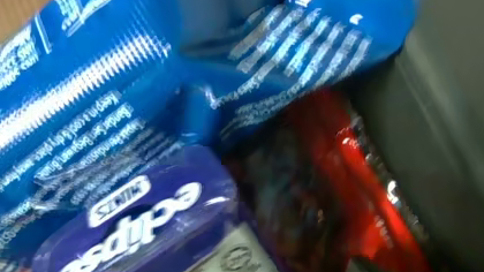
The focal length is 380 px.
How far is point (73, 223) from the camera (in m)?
0.070
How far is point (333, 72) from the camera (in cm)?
6.8
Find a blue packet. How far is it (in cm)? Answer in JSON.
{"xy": [164, 54], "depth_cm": 5.8}
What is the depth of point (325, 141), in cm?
10.8
